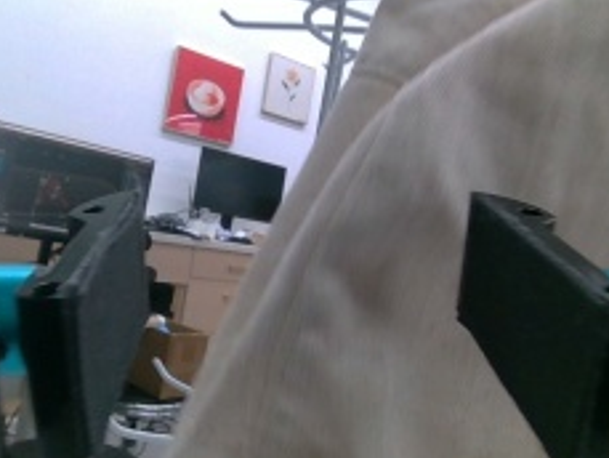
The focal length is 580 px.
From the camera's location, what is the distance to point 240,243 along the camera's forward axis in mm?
3243

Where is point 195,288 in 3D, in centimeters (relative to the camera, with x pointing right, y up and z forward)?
(-55.4, -30.0, 288.0)

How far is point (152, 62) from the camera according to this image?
3202 mm

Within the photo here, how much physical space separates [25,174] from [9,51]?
1386mm

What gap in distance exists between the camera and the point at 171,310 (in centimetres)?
283.0

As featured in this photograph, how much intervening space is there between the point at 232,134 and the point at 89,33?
1.072 meters

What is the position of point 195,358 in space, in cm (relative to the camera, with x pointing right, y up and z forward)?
(-30.8, -36.0, 160.4)

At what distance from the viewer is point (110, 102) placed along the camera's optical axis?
3059 millimetres

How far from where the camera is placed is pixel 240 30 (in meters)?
3.583

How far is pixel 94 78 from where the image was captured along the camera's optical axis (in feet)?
9.795

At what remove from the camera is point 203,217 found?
3.243 metres

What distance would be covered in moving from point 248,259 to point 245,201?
51.8 cm

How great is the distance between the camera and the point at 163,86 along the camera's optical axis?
3.259 metres

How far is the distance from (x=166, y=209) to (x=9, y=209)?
1.681 meters

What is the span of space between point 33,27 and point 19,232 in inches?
61.95

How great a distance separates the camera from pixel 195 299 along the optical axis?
2885 millimetres

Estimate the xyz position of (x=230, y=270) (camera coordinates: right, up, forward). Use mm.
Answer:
(-397, -215, 3015)
